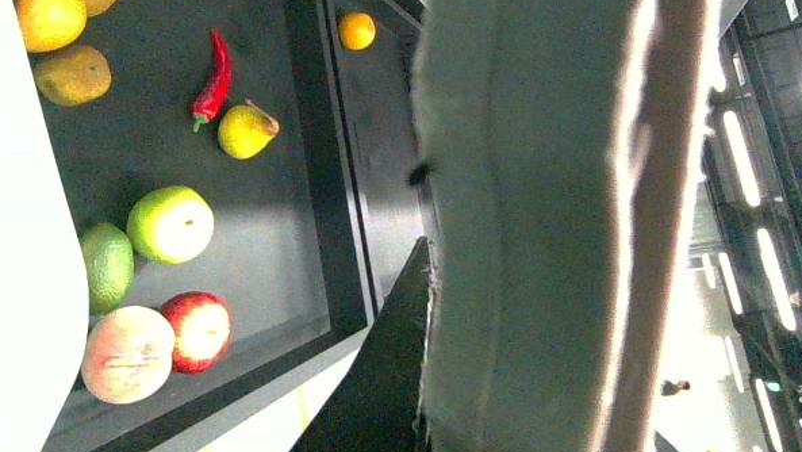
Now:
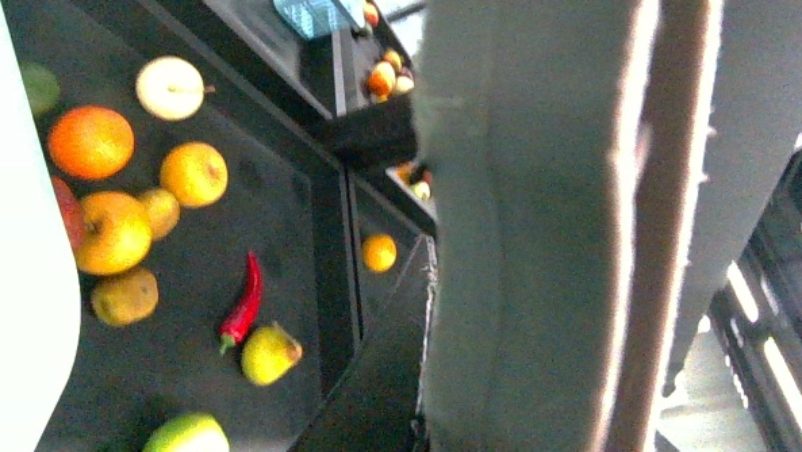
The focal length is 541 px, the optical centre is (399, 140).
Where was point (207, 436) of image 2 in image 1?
[189, 205]
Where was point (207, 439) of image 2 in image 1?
[189, 207]
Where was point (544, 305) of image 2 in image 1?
on the gripper
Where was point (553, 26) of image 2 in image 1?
moved
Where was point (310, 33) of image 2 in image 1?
out of view
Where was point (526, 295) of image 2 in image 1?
on the gripper
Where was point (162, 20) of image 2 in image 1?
out of view
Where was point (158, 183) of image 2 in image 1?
out of view
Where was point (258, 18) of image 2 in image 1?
out of view
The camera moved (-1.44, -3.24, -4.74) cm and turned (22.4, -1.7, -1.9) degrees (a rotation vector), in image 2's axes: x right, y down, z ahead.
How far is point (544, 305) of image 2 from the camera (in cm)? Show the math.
In image 1: it moves with the camera, so can't triangulate
Depth ≈ 5.9 cm
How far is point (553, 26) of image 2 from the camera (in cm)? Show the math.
In image 1: it moved, so can't triangulate
Depth ≈ 5.2 cm
